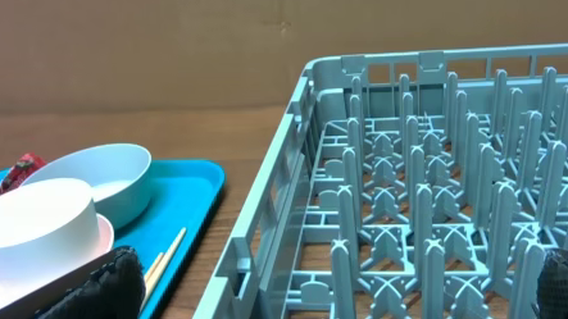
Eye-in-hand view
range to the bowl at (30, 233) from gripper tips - 26 cm
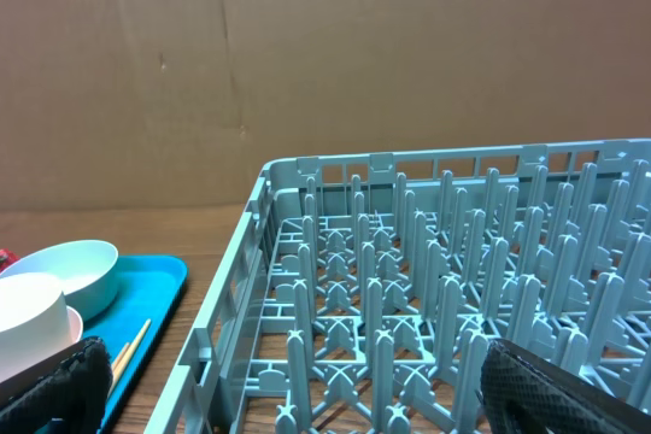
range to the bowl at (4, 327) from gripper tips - 26 cm
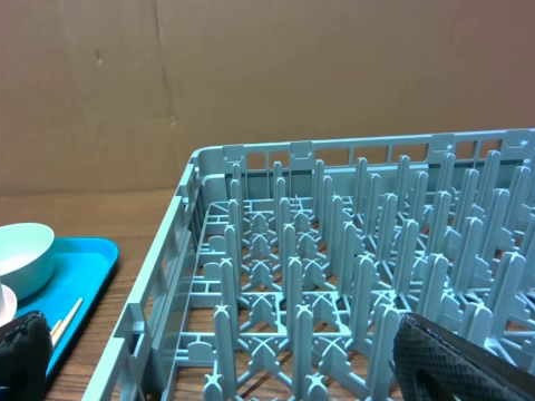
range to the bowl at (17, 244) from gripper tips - 44 cm
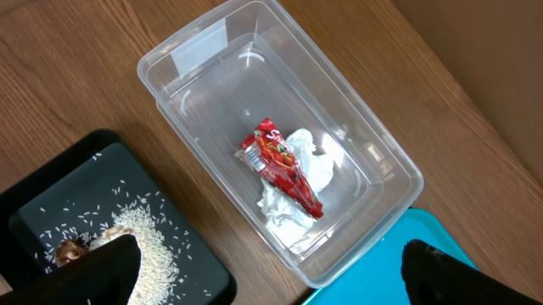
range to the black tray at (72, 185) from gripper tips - 37 cm
